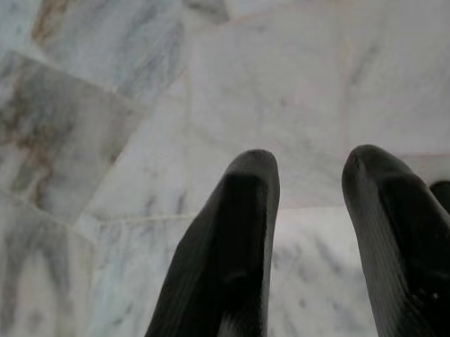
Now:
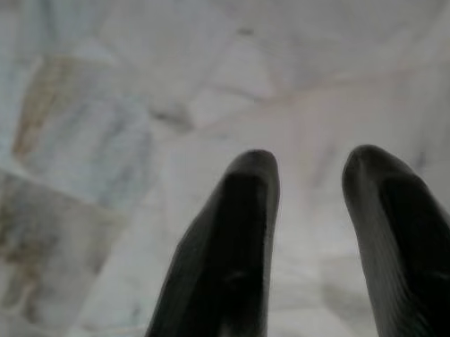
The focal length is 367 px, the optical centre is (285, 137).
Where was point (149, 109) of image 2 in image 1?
out of view
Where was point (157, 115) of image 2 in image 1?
[190, 4]
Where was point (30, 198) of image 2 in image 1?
[48, 84]
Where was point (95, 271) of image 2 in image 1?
[110, 160]
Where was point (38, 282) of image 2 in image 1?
[50, 168]
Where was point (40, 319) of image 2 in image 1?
[50, 206]
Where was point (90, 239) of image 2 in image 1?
[108, 128]
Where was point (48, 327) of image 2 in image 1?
[57, 214]
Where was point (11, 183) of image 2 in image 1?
[28, 68]
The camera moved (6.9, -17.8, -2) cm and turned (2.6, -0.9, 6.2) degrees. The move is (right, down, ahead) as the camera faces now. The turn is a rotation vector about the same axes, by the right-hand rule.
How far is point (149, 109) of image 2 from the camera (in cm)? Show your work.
Same point in image 1: out of view, so can't triangulate
Depth ≈ 82.7 cm
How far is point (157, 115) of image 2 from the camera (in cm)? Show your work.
Same point in image 1: (190, 4)
Lens distortion: small
With the camera's turn undone = (190, 4) rotated by (-2.6, 0.9, -6.2) degrees = (185, 33)
Disparity in y = 33 - 115 = -82 px
Pixels from centre = 33 - 137 = -104 px
Depth = (focal length × move down - pixels from centre × move ahead) / disparity = (367 × (-17.8) - (-104) × (-2)) / (-82) = (-6532.6 - 208) / (-82) = -6740.6 / (-82) = 82.2 cm
